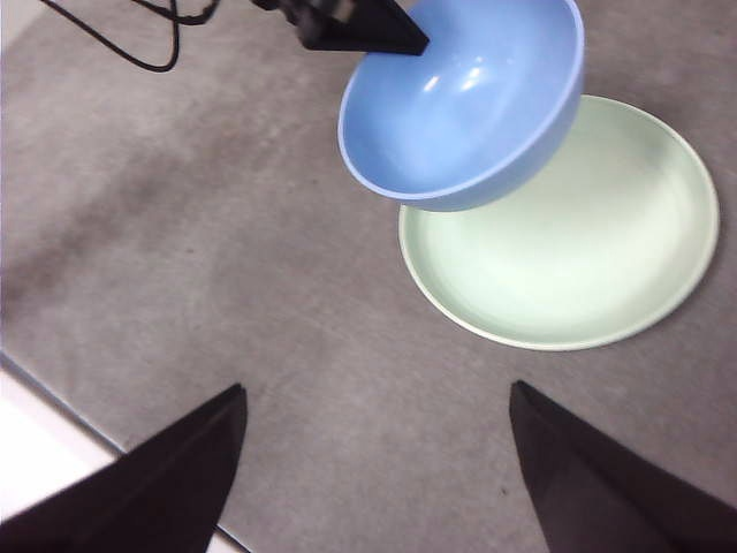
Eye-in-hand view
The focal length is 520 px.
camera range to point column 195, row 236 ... 45.0 centimeters
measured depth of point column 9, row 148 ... 58.1 centimeters
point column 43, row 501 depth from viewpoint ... 7.5 centimeters
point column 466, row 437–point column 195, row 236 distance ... 28.3 centimeters
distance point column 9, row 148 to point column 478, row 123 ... 54.1 centimeters
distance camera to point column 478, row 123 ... 32.7 centimeters
